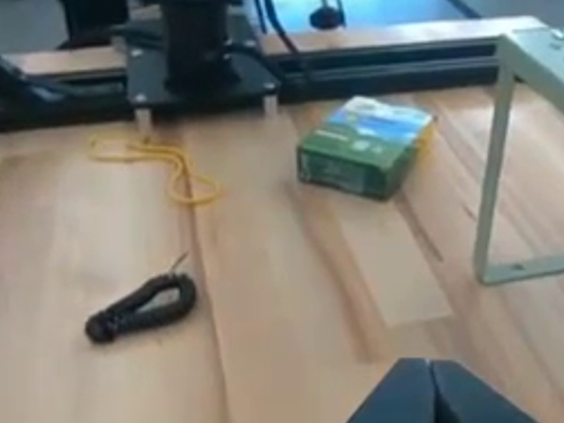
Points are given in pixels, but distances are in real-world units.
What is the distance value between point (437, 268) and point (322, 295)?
77 mm

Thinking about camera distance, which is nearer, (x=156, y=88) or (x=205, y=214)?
(x=205, y=214)

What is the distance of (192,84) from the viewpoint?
643mm

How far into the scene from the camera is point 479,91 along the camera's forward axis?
68.2 cm

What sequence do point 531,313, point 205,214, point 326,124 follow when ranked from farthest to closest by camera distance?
point 326,124, point 205,214, point 531,313

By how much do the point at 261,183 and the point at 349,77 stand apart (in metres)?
0.175

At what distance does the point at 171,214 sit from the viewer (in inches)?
20.33

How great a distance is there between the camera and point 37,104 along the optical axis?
0.633m

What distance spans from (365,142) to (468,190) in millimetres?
84

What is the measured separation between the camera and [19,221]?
519 mm

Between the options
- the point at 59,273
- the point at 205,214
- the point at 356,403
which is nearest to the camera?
the point at 356,403

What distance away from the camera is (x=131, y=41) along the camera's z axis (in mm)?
708

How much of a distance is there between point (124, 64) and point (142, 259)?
0.312 meters

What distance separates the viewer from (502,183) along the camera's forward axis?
1.754ft

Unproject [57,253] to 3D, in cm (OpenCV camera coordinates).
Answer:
(-14.2, 2.8, 48.5)

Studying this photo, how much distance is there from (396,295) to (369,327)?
0.108 feet

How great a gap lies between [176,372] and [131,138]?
0.280m

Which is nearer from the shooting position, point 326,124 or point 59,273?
point 59,273

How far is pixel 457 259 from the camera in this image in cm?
45.7

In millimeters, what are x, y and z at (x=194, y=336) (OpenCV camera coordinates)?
(-48, 70, 410)

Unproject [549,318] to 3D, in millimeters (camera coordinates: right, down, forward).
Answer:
(155, 62, 405)

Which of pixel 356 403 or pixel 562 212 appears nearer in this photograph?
pixel 356 403

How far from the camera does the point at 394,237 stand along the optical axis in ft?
1.583
